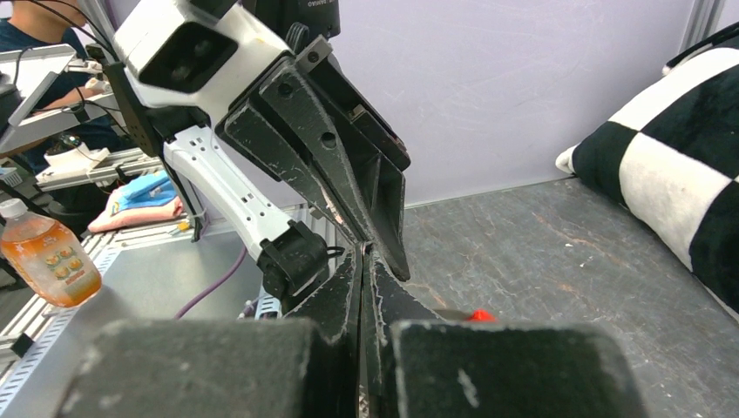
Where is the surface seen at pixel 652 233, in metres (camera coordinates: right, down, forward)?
(0.453, 0.038, 0.595)

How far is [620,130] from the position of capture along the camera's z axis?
1.931 feet

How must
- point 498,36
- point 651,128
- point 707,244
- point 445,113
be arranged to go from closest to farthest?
1. point 707,244
2. point 651,128
3. point 498,36
4. point 445,113

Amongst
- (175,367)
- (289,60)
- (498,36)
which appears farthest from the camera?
(498,36)

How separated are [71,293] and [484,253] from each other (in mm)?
707

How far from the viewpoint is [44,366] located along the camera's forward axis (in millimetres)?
568

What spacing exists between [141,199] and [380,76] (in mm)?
647

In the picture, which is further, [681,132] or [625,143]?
[625,143]

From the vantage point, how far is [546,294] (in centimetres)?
53.3

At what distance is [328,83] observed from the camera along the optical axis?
8.49 inches

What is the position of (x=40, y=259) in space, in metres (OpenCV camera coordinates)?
(-0.523, 0.078, 0.597)

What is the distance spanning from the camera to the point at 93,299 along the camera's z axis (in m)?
0.678

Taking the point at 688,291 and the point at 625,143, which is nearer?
the point at 688,291

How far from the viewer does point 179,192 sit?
76.9 centimetres

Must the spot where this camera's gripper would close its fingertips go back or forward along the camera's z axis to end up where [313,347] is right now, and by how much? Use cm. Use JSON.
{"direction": "back", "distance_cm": 11.3}

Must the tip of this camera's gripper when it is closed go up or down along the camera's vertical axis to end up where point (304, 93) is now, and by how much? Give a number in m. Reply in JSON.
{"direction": "up", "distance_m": 0.075}

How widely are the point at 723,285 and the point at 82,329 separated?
3.017ft

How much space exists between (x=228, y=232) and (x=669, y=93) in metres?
0.803

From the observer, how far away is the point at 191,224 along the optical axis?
31.76 inches

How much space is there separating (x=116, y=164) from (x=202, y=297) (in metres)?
0.781

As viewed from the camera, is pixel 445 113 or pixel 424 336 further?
pixel 445 113

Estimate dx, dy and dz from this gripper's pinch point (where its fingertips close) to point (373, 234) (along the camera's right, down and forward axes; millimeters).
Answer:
(4, -5, 39)

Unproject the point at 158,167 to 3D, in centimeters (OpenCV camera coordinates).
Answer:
(-62.5, -12.7, 111.8)

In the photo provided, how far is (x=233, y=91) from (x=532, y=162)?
0.760 meters

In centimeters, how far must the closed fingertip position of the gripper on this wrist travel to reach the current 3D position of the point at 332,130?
7.6

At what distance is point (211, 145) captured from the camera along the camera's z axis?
1.644 ft

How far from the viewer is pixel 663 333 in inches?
17.96
